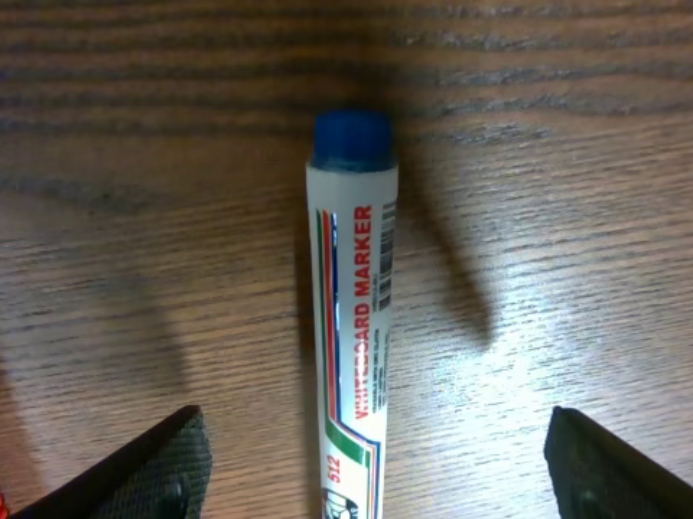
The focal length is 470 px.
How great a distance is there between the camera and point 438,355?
0.359 ft

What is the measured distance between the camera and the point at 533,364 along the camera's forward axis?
0.112 m

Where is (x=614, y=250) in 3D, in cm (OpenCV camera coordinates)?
(6.1, -0.2, 10.1)

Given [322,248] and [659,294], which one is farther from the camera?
[659,294]

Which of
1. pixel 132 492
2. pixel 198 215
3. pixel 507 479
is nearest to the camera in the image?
pixel 132 492

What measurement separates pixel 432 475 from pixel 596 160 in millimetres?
89

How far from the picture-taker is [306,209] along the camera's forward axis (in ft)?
0.307

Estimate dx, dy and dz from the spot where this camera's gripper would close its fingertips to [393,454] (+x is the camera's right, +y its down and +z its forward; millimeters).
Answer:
(5, 16, 26)

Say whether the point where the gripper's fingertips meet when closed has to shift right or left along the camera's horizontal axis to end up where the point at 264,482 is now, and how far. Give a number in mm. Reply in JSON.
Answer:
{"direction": "left", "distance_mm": 27}

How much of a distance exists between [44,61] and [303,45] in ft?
0.141

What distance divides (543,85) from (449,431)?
3.34 inches

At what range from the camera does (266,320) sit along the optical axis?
0.103 m

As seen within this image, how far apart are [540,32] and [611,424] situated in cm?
10.2

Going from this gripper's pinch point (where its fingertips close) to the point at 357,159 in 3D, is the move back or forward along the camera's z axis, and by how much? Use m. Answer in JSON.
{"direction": "back", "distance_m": 0.019}

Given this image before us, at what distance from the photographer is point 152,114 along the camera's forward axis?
85mm

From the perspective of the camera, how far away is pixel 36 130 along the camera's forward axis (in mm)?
85

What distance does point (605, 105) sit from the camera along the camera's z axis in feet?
0.291

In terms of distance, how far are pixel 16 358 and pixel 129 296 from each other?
0.093ft

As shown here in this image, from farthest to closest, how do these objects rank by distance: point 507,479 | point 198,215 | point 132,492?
point 507,479
point 198,215
point 132,492

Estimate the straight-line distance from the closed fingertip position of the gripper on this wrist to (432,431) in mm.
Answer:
30

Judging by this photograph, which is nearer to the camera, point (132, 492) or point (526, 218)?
point (132, 492)

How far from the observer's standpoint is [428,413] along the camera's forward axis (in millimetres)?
116

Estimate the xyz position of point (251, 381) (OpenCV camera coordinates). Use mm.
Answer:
(-21, 28, 108)

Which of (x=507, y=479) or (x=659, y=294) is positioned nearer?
(x=659, y=294)

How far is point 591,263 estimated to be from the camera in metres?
0.102

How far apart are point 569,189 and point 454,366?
0.159 ft

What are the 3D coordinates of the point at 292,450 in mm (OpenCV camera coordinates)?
(-13, 47, 117)
